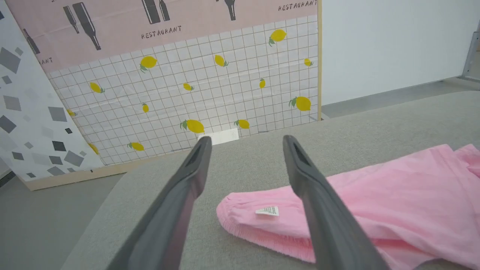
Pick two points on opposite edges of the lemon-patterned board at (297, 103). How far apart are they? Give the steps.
Actual span ≈ 12.1 cm
Endpoints: (288, 103), (310, 103)
Apparent span = 310 - 288 = 22 px
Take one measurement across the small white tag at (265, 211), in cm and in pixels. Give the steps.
Actual span ≈ 2.7 cm
Endpoints: (255, 211), (278, 211)
Apparent span = 278 - 255 = 23 px
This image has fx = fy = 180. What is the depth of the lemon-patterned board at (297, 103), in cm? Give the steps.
Depth = focal length × actual span / apparent span = 180 × 12.1 / 22 = 99.0 cm
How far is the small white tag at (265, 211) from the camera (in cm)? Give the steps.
Depth = focal length × actual span / apparent span = 180 × 2.7 / 23 = 21.1 cm
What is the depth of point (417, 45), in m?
1.093
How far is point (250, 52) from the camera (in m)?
0.844
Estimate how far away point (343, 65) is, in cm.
110.8
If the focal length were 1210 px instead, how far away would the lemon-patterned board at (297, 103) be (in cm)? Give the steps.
Depth = focal length × actual span / apparent span = 1210 × 12.1 / 22 = 665.5 cm
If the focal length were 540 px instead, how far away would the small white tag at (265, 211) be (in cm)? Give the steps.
Depth = focal length × actual span / apparent span = 540 × 2.7 / 23 = 63.4 cm
